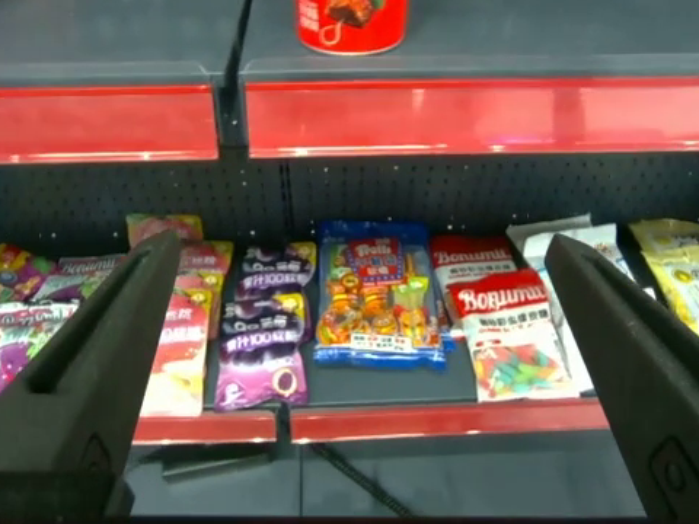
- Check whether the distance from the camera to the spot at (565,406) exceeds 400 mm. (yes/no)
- Yes.
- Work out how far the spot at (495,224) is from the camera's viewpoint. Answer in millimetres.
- 760 mm from the camera.
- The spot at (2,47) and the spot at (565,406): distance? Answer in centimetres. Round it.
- I get 65 cm.
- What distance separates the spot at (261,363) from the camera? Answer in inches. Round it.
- 22 in from the camera.
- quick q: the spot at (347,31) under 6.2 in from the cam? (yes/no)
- No.
